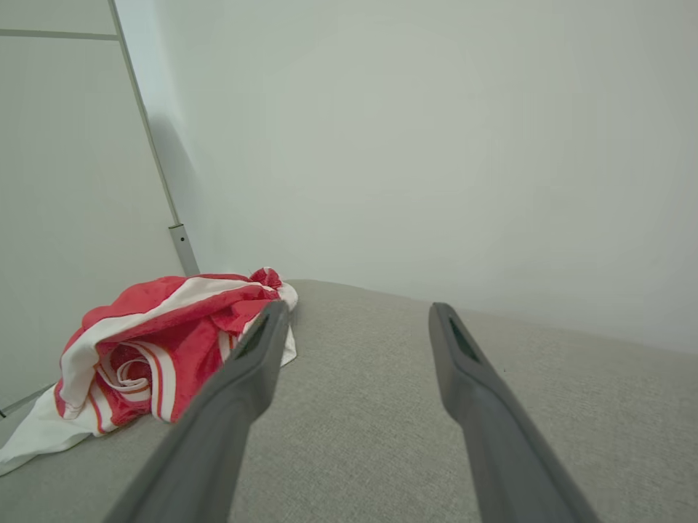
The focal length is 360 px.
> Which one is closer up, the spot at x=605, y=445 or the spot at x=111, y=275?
the spot at x=605, y=445
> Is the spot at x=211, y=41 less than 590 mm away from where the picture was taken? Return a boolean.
false
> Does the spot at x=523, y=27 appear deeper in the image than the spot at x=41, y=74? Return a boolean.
false
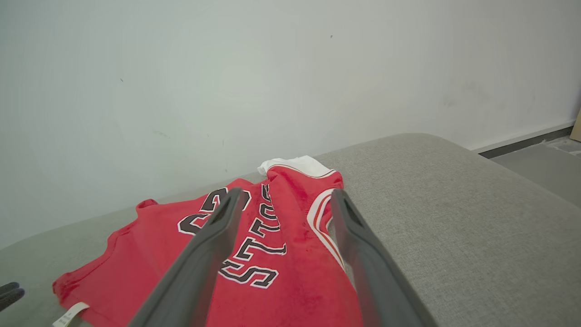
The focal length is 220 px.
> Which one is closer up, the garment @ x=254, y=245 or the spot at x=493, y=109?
the garment @ x=254, y=245
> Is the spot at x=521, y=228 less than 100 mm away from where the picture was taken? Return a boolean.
false
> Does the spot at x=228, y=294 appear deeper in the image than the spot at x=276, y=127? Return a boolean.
false
